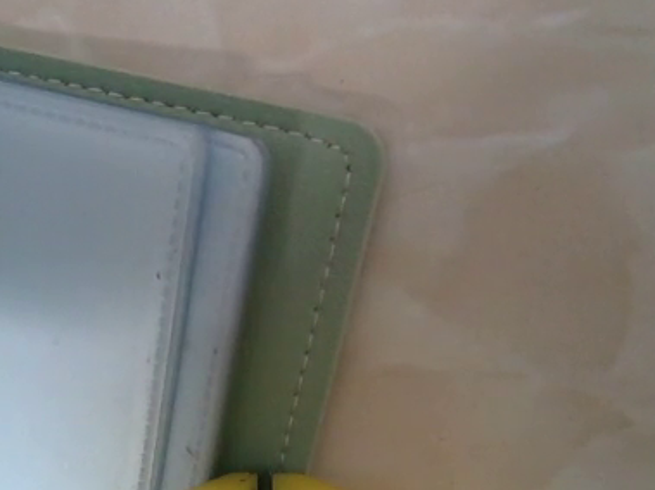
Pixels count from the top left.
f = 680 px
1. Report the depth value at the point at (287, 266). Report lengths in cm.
8.6 centimeters
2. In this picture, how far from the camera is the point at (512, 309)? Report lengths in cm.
8.3 centimeters
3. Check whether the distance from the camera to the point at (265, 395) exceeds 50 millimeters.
Yes
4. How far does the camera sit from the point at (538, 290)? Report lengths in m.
0.082 meters
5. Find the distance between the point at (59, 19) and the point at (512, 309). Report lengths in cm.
6.8 centimeters
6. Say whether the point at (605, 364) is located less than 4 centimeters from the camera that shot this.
No
